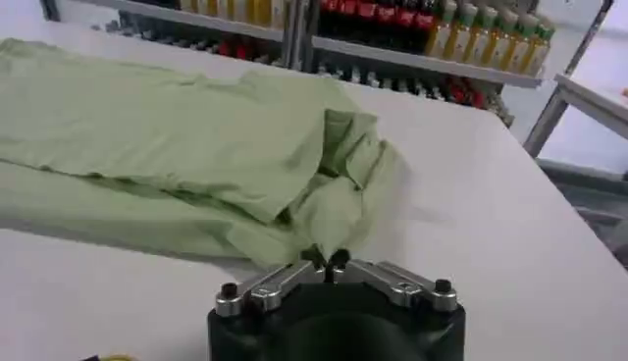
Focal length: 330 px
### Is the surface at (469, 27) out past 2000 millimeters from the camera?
No

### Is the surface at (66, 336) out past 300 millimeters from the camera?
No

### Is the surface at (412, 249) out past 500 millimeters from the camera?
No

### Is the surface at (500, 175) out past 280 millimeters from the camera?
Yes

